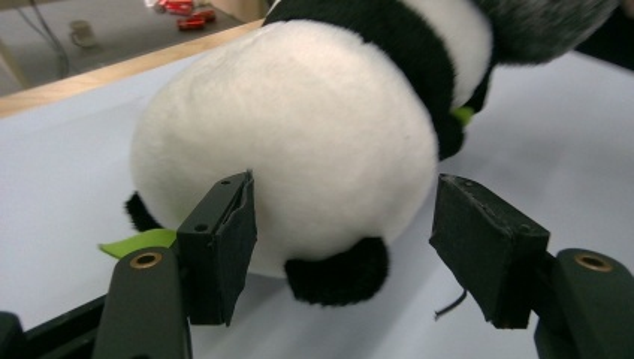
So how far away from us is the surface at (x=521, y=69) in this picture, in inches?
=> around 15.6 in
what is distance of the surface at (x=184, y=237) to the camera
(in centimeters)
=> around 6.6 cm
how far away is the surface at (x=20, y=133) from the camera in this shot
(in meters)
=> around 0.233 m
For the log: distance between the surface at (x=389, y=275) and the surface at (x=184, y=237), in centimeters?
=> around 14.7 cm
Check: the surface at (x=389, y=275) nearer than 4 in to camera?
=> no
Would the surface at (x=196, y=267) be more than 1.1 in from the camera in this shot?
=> yes
